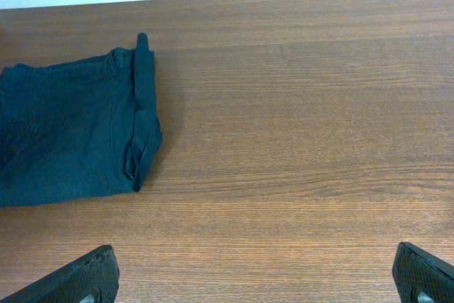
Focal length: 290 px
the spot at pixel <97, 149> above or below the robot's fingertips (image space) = Above.
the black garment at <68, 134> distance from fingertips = 39.2 cm.
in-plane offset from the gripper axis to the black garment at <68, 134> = 25.8 cm to the left, 6.8 cm down.
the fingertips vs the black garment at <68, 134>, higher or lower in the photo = Lower.
